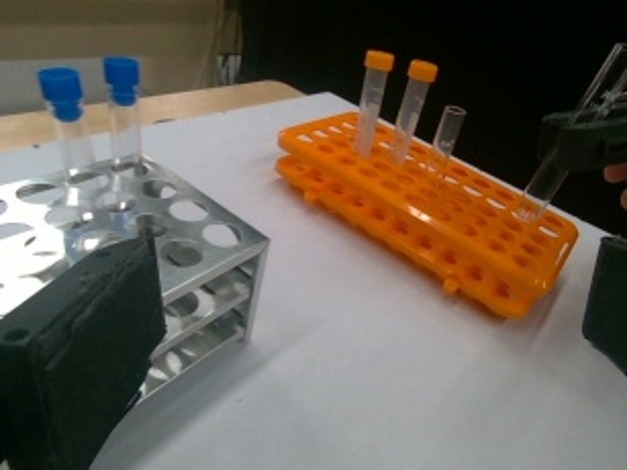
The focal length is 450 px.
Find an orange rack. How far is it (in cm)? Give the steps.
Location: (442, 219)
Edge pixels: (281, 135), (555, 281)
Size in the image = sqrt((555 - 281)**2 + (281 - 135)**2) = 310 px
Physical size ~ 23.9 cm
Depth = focal length * physical size / size in the image = 450 * 23.9 / 310 = 34.7 cm
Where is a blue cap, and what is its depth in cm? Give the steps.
Location: (121, 66)
Edge pixels: (121, 58), (121, 105)
Size in the image = 105 - 58 = 47 px
Physical size ~ 2.1 cm
Depth = focal length * physical size / size in the image = 450 * 2.1 / 47 = 20.1 cm
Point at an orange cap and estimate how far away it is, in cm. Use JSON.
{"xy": [421, 70], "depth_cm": 33.9}
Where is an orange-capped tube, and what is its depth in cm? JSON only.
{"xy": [378, 60], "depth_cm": 33.5}
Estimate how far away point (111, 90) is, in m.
0.211
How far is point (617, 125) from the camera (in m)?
0.221
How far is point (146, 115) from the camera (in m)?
0.495
